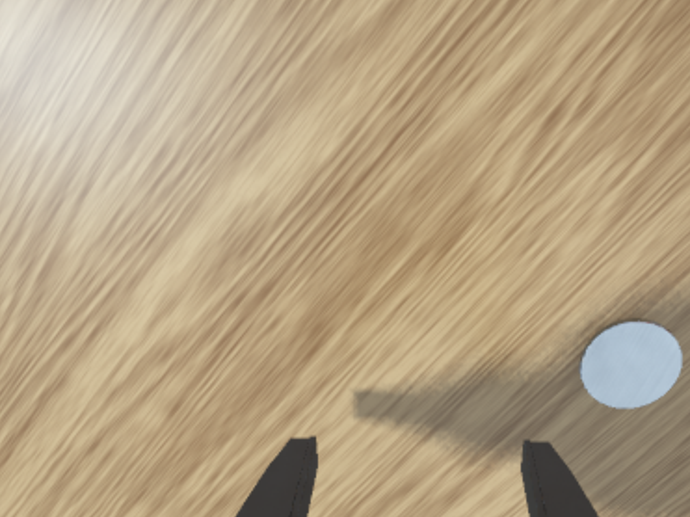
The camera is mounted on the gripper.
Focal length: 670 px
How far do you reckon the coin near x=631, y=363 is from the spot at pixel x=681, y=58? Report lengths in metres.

0.069

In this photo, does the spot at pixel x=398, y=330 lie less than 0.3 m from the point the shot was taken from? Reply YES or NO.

YES

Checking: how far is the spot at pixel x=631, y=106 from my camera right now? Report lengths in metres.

0.132

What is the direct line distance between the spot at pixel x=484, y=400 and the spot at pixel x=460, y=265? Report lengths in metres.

0.037

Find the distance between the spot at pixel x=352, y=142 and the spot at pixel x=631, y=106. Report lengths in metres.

0.058

